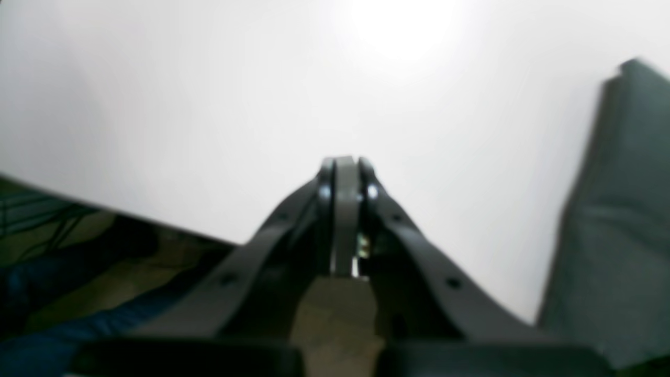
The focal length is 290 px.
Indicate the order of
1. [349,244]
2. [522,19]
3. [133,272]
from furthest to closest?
1. [133,272]
2. [522,19]
3. [349,244]

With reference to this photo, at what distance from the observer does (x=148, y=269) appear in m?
0.932

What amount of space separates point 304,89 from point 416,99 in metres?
0.067

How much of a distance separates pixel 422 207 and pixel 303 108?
0.094 metres

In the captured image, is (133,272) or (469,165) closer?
(469,165)

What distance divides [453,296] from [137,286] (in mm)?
1163

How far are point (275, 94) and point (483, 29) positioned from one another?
5.00 inches

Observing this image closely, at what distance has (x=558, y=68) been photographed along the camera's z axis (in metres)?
0.162

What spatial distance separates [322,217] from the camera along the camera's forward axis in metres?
0.097

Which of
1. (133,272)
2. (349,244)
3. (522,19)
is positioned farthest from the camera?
(133,272)

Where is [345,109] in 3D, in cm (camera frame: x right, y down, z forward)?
(0.3, -4.9, 17.1)

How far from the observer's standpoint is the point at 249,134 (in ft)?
0.577

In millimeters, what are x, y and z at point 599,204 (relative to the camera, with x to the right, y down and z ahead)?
(158, 8, 171)

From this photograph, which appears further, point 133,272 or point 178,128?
point 133,272

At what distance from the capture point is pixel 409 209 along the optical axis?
0.177 m

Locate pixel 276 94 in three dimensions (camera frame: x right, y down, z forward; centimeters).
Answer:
(-3.9, -5.9, 17.2)

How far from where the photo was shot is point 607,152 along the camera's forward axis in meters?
0.166

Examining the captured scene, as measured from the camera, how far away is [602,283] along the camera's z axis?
17.7 centimetres

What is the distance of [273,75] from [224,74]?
0.031 metres

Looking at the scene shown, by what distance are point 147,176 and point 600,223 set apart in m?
0.286

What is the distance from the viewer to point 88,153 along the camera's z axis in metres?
0.184

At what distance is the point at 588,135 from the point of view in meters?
0.166
